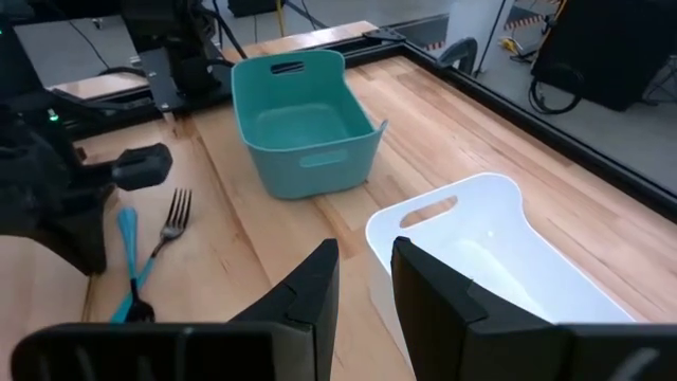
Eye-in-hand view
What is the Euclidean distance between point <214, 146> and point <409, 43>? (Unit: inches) approx. 16 inches
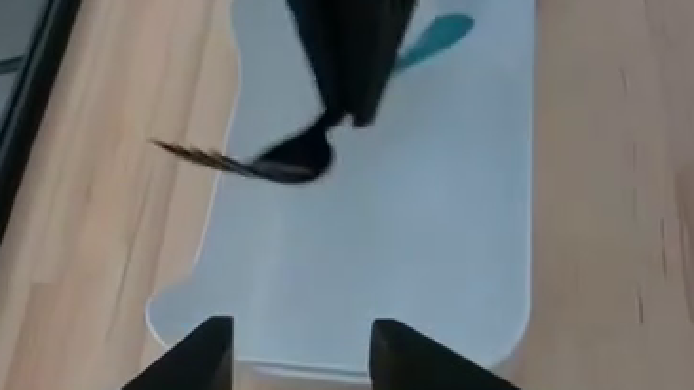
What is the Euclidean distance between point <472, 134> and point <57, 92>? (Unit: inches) approx. 12 inches
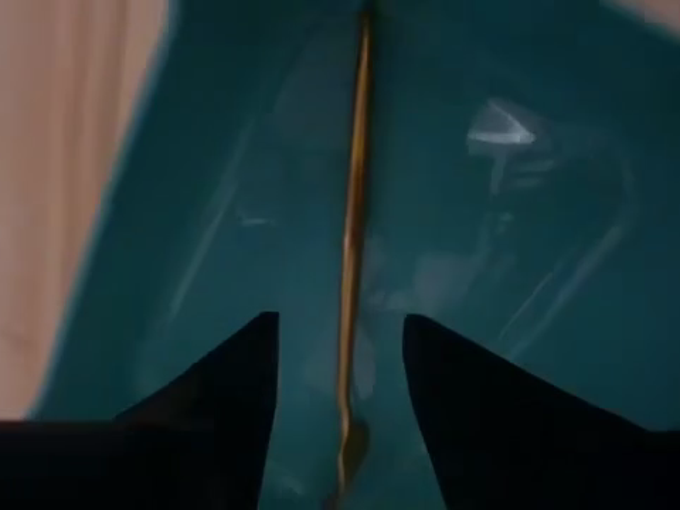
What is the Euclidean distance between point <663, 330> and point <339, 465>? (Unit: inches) approx. 5 inches
